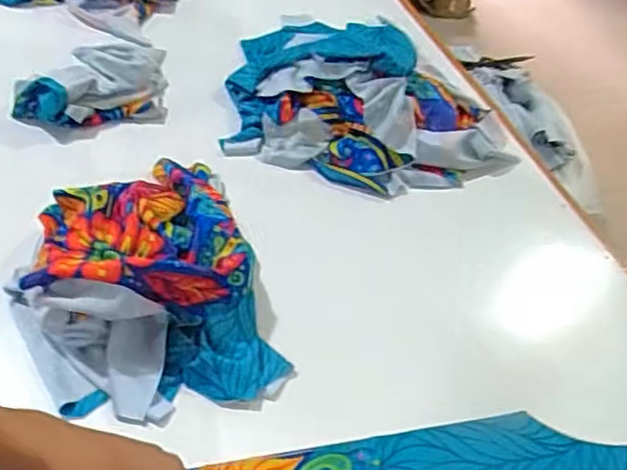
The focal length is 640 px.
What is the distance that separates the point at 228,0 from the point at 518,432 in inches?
35.89

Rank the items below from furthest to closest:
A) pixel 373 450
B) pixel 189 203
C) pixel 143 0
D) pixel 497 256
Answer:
pixel 143 0
pixel 497 256
pixel 189 203
pixel 373 450

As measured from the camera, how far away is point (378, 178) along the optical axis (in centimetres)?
87.9

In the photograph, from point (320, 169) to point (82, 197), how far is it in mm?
326

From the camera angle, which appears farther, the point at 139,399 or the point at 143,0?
the point at 143,0

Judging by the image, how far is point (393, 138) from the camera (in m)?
0.874

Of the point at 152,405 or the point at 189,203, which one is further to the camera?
the point at 189,203

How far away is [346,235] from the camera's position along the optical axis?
0.894 m

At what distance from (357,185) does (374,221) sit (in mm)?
54

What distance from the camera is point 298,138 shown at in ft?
2.955

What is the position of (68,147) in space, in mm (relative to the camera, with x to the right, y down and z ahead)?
(-344, -123, 901)

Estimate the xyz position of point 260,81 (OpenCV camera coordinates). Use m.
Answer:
(-0.079, -0.227, 0.956)

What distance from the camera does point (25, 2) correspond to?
1141mm

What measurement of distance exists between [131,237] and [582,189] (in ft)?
3.708

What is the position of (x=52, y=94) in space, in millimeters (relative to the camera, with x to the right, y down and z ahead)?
(-361, -194, 888)

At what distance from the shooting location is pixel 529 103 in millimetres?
1378

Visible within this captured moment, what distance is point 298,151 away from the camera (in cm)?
89.1

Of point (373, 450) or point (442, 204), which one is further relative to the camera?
point (442, 204)

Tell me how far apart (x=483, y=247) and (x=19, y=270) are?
22.58 inches

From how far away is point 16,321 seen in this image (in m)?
0.702

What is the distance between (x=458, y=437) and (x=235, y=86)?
2.003 feet

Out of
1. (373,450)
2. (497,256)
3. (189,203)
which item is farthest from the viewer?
(497,256)

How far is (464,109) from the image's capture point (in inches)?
38.58
